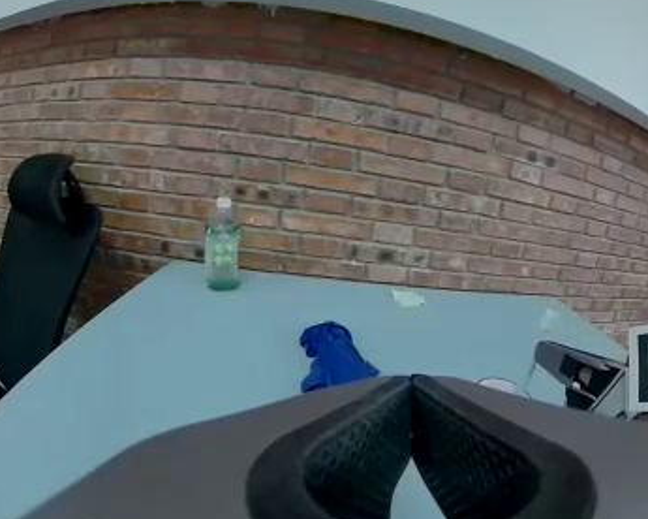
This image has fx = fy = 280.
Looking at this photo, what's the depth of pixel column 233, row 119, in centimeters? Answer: 71.4
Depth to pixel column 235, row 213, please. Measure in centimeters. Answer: 79.7
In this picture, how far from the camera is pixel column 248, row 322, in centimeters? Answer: 60.6
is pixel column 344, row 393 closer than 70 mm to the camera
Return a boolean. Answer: false
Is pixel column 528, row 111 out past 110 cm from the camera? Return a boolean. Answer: false
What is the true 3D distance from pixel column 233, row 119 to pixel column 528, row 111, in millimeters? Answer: 828
